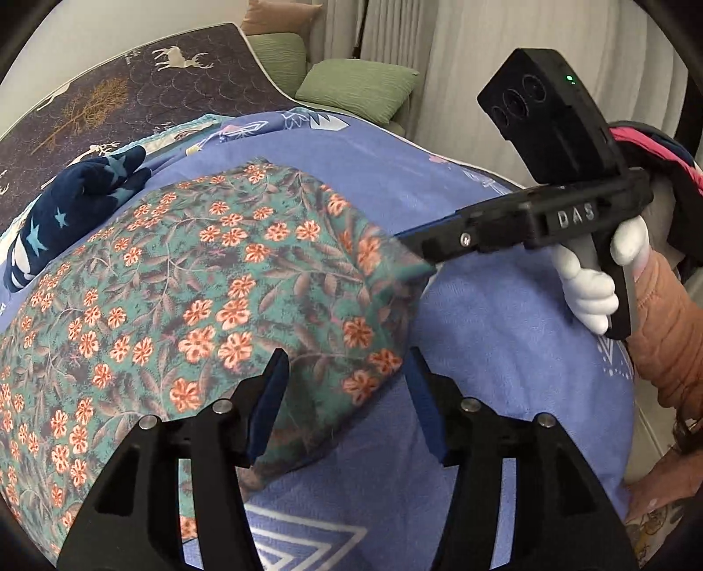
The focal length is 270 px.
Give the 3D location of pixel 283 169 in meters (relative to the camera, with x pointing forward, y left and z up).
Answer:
(0.256, 0.068, 0.120)

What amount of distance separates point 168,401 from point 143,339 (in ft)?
0.164

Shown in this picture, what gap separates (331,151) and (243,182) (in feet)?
0.555

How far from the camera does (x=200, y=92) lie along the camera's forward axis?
71.3cm

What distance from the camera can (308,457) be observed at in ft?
0.368

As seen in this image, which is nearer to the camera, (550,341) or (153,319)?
(153,319)

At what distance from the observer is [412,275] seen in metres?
0.143

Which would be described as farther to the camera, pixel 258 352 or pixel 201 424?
pixel 258 352

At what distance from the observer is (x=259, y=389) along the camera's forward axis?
0.085 m

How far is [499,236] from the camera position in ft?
0.364

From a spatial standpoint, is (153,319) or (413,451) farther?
(153,319)

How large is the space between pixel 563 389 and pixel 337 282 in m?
0.180

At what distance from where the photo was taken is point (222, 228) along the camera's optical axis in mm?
198

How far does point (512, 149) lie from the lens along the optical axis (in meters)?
0.871

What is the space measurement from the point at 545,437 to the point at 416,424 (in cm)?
8.2

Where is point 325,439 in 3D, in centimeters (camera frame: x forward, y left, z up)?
(11.9, 1.2, -7.6)

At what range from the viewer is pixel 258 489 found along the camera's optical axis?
97 mm

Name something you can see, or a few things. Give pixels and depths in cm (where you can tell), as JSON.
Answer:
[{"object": "blue blanket", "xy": [505, 352], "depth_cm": 15.8}, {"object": "dark deer-print mat", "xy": [132, 88]}, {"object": "folded navy star-print garment", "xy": [84, 198]}]
